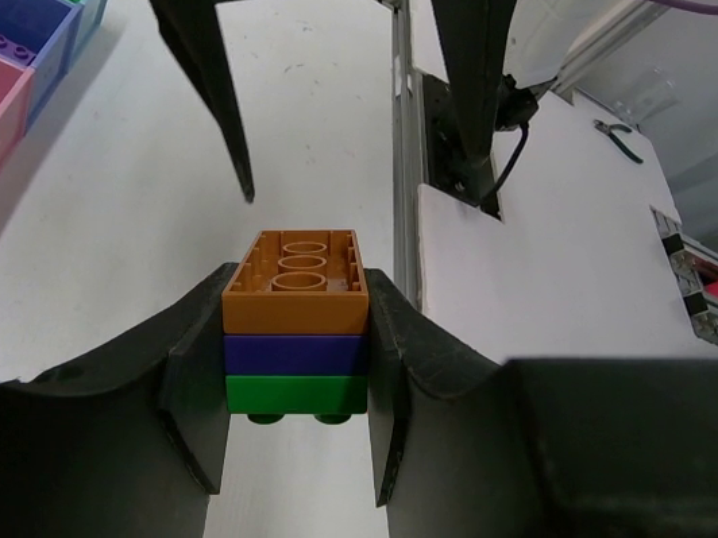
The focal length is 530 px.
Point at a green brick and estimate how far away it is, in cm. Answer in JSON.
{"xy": [254, 395], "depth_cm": 11.9}
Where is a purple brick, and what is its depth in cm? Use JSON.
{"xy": [251, 355], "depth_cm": 11.7}
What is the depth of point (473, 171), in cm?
65.8
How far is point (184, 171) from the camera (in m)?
0.448
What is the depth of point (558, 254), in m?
0.678
